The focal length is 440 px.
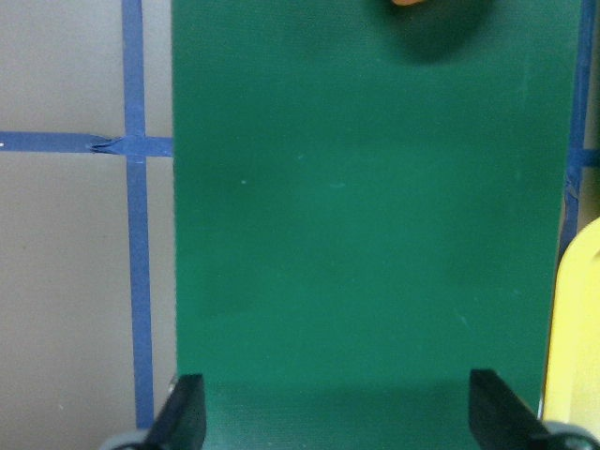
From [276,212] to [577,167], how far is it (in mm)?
177

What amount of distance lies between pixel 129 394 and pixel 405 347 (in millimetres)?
157

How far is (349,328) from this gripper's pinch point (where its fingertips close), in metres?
0.022

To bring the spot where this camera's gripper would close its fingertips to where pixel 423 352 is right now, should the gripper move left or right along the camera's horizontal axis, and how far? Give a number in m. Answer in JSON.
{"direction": "right", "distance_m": 0.037}

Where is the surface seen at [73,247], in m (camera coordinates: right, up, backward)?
(-0.119, -0.012, -0.228)

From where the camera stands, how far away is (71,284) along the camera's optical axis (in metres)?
0.230

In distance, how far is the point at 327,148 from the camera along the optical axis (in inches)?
6.41

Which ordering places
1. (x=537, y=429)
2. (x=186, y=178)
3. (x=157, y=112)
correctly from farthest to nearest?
(x=157, y=112) → (x=186, y=178) → (x=537, y=429)

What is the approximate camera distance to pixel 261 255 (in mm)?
166

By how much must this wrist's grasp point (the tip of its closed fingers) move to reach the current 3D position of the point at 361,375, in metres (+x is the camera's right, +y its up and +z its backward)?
(0.012, -0.003, -0.016)

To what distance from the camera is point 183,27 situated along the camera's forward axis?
15.3 cm

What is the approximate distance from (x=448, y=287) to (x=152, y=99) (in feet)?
0.547

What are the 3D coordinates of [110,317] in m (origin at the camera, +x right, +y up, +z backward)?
(-0.103, -0.049, -0.234)

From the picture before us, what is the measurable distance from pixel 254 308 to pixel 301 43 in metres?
0.100

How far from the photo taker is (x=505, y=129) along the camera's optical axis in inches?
6.51

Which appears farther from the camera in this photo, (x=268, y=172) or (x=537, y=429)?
(x=268, y=172)

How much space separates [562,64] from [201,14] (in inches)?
5.29

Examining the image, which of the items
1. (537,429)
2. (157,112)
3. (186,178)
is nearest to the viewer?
(537,429)

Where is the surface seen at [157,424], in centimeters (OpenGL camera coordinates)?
(-3.8, -5.2, -11.5)

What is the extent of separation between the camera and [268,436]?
0.579 ft

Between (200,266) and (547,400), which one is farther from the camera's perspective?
(547,400)

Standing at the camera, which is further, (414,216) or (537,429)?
(414,216)

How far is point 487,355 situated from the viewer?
177 mm

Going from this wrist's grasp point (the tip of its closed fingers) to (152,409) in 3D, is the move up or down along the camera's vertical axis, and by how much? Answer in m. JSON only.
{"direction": "down", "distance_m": 0.045}

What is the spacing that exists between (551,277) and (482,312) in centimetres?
3.1

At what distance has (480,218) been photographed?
0.556ft

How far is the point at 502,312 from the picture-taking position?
175mm
